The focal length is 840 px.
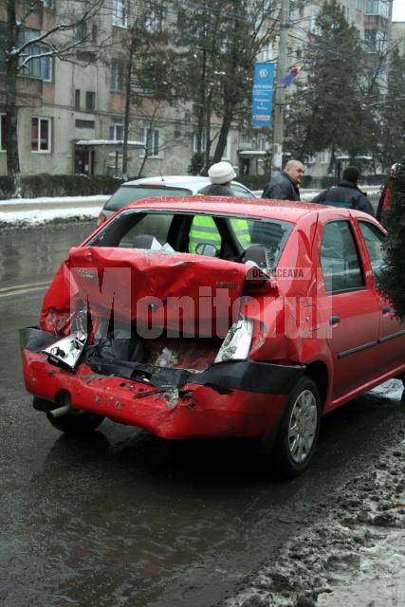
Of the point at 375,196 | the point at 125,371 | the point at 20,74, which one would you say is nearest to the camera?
the point at 125,371

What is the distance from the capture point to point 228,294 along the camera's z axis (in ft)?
15.5

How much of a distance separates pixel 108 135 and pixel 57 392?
43529 millimetres

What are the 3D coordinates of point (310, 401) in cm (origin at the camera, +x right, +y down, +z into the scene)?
(66, 60, 512)

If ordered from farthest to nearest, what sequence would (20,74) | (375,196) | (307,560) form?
1. (375,196)
2. (20,74)
3. (307,560)

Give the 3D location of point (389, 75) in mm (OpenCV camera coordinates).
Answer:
(14461, -17654, 65125)

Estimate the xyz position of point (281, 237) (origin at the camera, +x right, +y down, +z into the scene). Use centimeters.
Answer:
(49, -41, 528)

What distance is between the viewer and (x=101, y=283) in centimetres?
510

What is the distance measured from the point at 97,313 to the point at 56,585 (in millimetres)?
1987

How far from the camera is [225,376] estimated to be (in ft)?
15.0

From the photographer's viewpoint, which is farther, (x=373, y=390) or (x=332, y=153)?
(x=332, y=153)

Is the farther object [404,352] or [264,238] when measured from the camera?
[404,352]

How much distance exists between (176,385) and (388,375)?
2.27 m

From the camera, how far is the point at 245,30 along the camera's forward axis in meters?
42.7

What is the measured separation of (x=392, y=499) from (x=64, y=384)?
201 centimetres

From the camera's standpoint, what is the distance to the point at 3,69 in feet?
121

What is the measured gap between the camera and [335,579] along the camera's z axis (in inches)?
144

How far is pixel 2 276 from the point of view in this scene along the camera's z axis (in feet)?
43.1

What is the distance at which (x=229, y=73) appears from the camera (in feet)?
139

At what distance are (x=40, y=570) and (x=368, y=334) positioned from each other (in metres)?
3.03

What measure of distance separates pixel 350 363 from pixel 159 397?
1.56 metres

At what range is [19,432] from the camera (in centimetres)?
572

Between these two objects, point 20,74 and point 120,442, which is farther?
point 20,74
